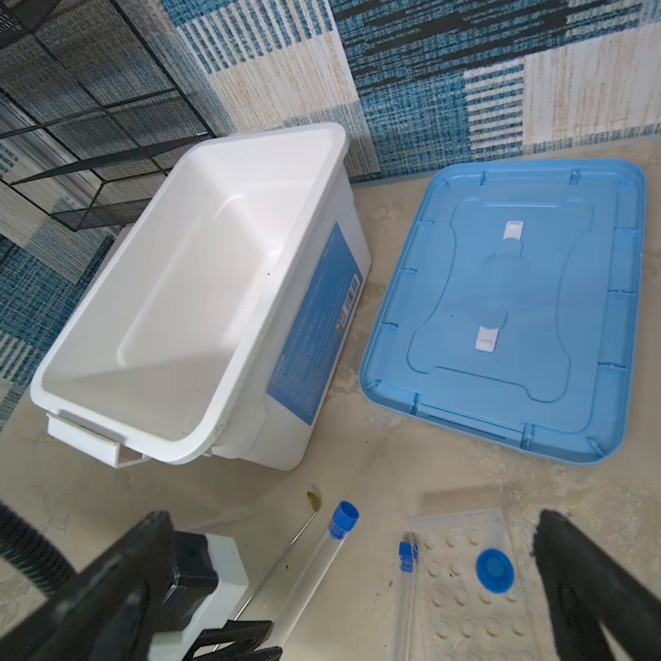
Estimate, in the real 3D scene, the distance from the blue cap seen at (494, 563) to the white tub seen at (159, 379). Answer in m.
0.405 m.
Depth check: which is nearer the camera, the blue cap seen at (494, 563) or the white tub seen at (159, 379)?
The blue cap.
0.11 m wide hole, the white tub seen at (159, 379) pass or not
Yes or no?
No.
